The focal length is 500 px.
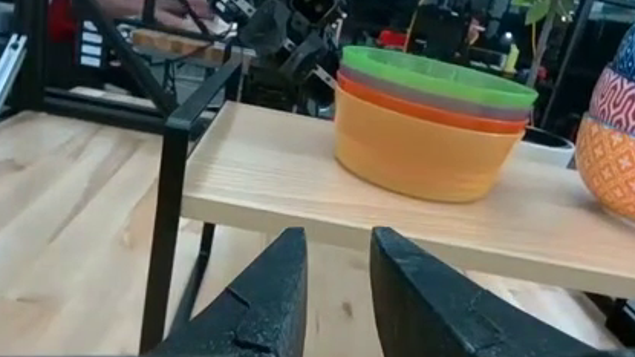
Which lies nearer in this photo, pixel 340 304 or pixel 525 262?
pixel 525 262

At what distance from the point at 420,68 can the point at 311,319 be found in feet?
0.700

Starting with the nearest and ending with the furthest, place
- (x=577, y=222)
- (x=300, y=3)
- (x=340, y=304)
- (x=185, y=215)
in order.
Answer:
1. (x=185, y=215)
2. (x=577, y=222)
3. (x=340, y=304)
4. (x=300, y=3)

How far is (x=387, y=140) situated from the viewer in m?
0.265

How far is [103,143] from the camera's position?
658 millimetres

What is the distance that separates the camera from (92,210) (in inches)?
19.11

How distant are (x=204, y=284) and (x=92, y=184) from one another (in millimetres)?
212

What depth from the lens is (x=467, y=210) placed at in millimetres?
278

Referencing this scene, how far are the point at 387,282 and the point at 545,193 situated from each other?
28.4 cm

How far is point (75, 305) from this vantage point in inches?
14.04

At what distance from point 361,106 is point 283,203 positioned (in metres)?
0.071

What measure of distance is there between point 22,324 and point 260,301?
32.9 cm

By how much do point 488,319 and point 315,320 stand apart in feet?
1.152

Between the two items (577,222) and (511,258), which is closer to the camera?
(511,258)

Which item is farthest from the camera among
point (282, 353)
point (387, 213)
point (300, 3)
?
point (300, 3)

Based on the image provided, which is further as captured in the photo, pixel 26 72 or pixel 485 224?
pixel 26 72

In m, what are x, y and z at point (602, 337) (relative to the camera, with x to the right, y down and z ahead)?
(0.263, 0.147, 0.468)

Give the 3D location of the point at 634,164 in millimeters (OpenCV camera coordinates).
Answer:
(182, -8, 291)

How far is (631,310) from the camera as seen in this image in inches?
18.82

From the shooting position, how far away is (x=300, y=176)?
0.271 meters

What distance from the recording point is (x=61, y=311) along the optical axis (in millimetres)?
347

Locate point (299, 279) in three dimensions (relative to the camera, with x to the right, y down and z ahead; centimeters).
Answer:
(-0.3, 1.6, 8.1)

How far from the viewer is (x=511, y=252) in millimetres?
241
